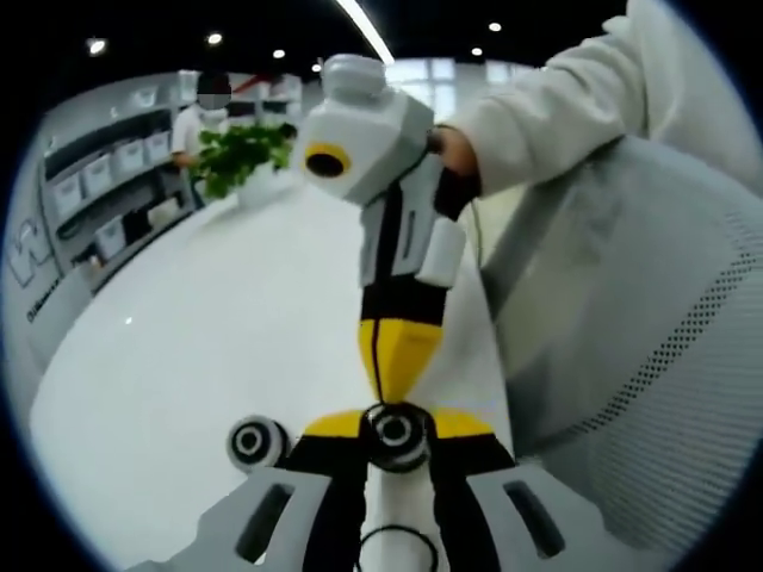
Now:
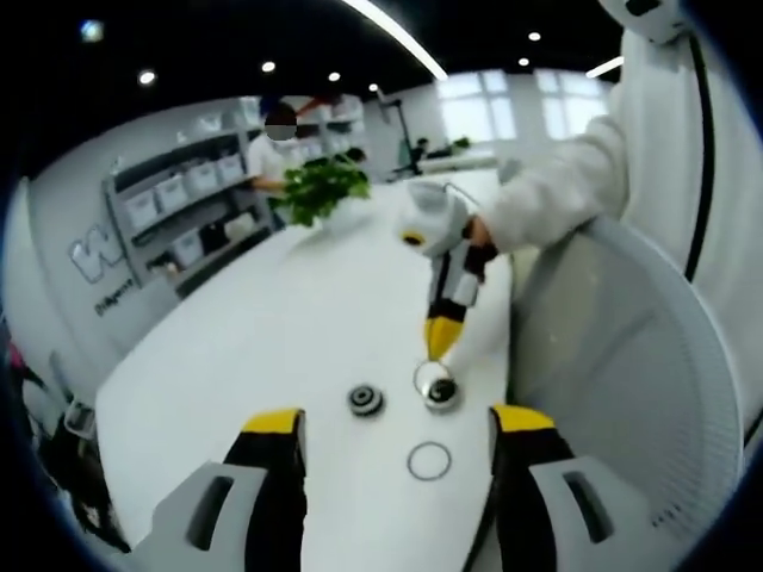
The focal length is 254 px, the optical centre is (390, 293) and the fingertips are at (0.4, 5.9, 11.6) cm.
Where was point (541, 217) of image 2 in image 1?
[550, 130]
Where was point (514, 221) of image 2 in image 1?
[510, 132]
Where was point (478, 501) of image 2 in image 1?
out of view
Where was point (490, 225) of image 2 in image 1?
[472, 137]
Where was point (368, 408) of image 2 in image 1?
[264, 466]
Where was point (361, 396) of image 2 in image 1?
[249, 442]
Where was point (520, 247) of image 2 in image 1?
[513, 181]
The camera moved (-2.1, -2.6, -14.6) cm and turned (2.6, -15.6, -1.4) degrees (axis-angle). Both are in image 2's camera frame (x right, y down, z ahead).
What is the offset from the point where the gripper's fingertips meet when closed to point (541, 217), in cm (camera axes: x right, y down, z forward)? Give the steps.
Match in image 1: (550, 130)
Lens distortion: too large to triangulate
Estimated depth ≈ 24.9 cm
Right of the camera ≈ 17.7 cm
Down from the camera ≈ -8.8 cm
Offset = (right, down, depth) − fingertips = (17.7, -8.8, 24.9) − (0.4, 5.9, 11.6) = (17.3, -14.7, 13.3) cm
Would closing now pinch that exact spot? no
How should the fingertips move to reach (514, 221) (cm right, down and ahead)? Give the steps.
Match in image 1: (510, 132)
Lens distortion: too large to triangulate
Estimated depth ≈ 26.4 cm
Right of the camera ≈ 14.5 cm
Down from the camera ≈ -8.5 cm
Offset = (right, down, depth) − fingertips = (14.5, -8.5, 26.4) − (0.4, 5.9, 11.6) = (14.1, -14.4, 14.8) cm
Would closing now pinch that exact spot? no
